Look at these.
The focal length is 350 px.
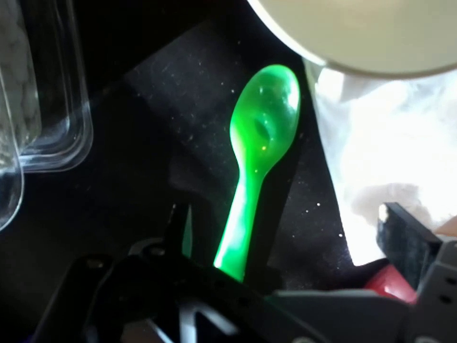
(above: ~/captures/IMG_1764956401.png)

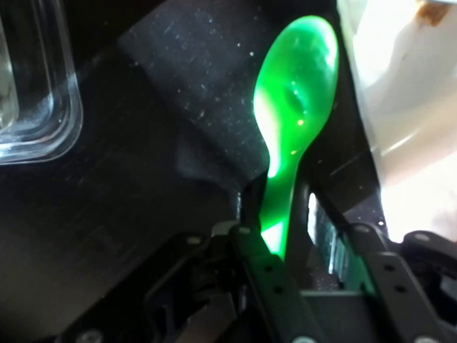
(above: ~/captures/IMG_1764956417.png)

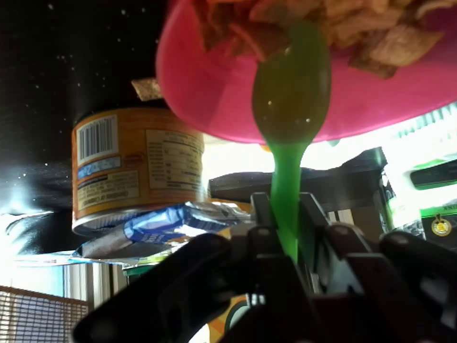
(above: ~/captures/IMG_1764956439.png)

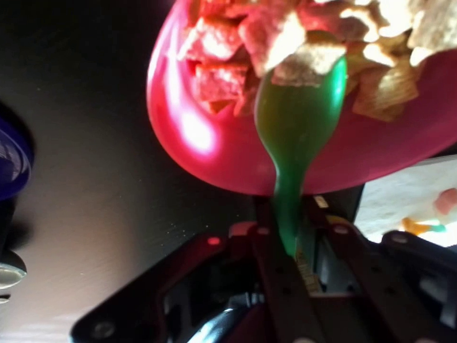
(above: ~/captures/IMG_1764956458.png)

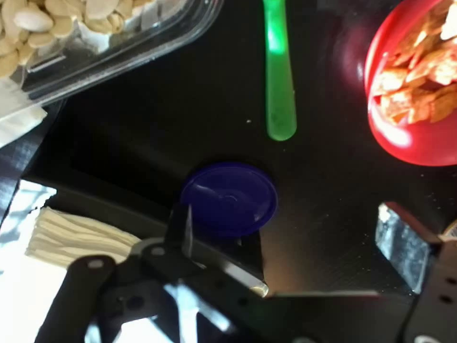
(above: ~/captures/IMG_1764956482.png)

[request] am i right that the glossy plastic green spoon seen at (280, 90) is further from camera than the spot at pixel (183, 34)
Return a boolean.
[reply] true
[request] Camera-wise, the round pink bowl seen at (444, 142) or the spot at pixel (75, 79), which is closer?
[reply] the spot at pixel (75, 79)
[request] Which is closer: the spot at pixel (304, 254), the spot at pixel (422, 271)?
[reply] the spot at pixel (422, 271)
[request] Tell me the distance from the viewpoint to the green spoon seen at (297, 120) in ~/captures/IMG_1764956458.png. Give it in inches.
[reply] roughly 5.1 inches
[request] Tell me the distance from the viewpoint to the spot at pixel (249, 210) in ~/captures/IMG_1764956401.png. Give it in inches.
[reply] roughly 7.2 inches
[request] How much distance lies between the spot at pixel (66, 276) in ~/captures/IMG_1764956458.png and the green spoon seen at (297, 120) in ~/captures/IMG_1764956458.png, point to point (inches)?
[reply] roughly 11.6 inches
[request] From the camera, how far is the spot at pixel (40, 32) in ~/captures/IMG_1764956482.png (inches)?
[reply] roughly 7.0 inches
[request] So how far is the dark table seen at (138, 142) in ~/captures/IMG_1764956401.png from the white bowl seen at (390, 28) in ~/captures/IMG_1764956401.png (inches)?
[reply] roughly 5.2 inches
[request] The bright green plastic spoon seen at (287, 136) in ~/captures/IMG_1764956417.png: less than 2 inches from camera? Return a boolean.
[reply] false
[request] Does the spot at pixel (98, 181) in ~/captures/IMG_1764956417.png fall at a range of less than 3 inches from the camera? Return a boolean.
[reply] false
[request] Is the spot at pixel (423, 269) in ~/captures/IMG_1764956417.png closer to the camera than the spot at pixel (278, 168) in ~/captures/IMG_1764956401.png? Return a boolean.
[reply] true
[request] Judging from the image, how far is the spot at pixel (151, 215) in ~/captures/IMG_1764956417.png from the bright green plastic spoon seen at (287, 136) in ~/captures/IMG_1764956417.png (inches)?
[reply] roughly 3.2 inches
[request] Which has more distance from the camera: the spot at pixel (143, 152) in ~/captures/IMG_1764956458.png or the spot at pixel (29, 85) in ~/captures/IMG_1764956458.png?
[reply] the spot at pixel (143, 152) in ~/captures/IMG_1764956458.png
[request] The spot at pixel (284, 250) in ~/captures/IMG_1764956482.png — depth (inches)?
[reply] roughly 14.7 inches
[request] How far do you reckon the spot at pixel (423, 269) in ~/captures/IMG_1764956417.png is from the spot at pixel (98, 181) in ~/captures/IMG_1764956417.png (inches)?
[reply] roughly 5.6 inches
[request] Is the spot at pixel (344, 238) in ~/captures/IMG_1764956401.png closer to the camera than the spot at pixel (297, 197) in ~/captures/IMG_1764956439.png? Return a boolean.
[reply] false
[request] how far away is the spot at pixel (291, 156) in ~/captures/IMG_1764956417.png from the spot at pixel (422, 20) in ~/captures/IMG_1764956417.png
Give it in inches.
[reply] roughly 2.9 inches
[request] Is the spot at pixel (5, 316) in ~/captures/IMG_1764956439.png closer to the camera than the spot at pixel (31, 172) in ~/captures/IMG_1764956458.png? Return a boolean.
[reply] false
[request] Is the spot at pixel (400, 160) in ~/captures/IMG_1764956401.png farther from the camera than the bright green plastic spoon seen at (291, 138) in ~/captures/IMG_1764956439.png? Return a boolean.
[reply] true
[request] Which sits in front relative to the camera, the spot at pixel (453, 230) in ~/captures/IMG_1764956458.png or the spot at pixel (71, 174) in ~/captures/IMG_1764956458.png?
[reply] the spot at pixel (71, 174) in ~/captures/IMG_1764956458.png
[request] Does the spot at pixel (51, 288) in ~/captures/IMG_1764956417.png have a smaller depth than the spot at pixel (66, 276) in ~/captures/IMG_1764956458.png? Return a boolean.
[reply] true
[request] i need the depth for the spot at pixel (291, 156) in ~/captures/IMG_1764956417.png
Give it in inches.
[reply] roughly 5.7 inches
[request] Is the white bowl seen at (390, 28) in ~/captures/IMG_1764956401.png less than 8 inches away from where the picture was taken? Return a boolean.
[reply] true
